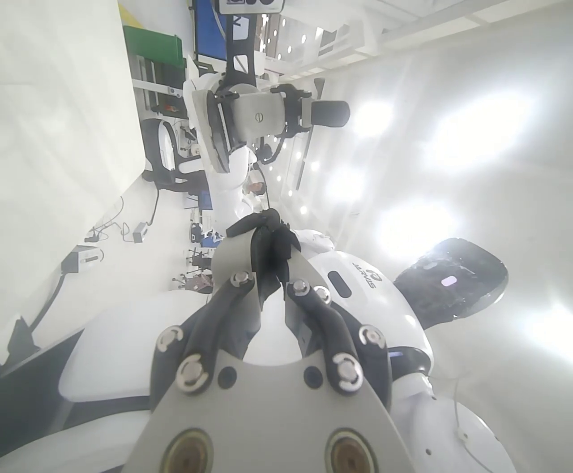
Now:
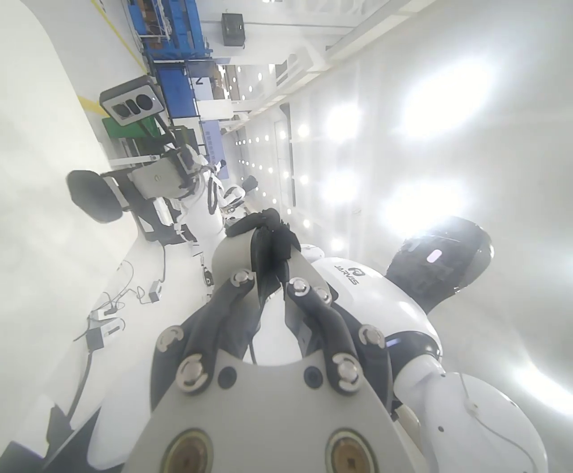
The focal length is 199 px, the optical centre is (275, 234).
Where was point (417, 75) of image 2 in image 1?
[463, 93]
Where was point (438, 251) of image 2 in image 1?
[454, 278]
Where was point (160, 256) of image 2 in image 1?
[153, 199]
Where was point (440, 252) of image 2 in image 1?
[455, 279]
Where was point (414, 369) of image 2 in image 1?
[405, 385]
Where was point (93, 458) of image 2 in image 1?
[65, 389]
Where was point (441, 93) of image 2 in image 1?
[479, 119]
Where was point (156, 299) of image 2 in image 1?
[140, 240]
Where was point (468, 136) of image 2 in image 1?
[487, 172]
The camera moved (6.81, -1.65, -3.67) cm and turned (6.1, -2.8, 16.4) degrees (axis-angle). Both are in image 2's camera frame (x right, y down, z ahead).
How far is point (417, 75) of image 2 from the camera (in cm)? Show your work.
Same point in image 1: (463, 93)
Lens distortion: small
Without the rotation = (463, 93) rotated by (-6.1, 2.8, -16.4) degrees = (422, 72)
Shift in x = 422 - 417 = 5 px, too small to triangulate
Estimated depth ≈ 360.8 cm
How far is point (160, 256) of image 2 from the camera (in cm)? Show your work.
Same point in image 1: (153, 199)
Lens distortion: small
Without the rotation = (153, 199) rotated by (-6.1, 2.8, -16.4) degrees = (165, 254)
Shift in x = 165 - 160 = 5 px, too small to triangulate
Estimated depth ≈ 284.2 cm
